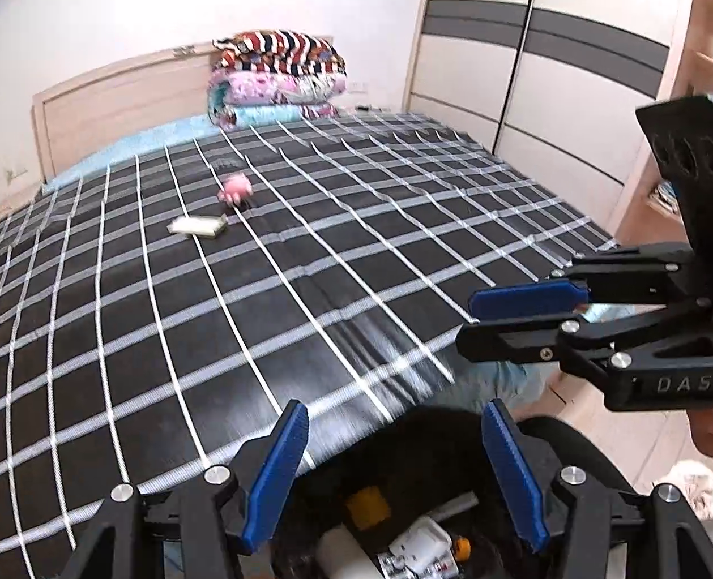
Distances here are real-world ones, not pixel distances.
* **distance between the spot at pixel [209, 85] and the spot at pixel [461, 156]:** 1.7 m
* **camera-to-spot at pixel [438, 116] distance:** 2.1 m
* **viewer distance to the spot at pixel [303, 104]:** 1.6 m
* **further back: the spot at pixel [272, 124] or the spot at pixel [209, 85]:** The spot at pixel [209, 85]
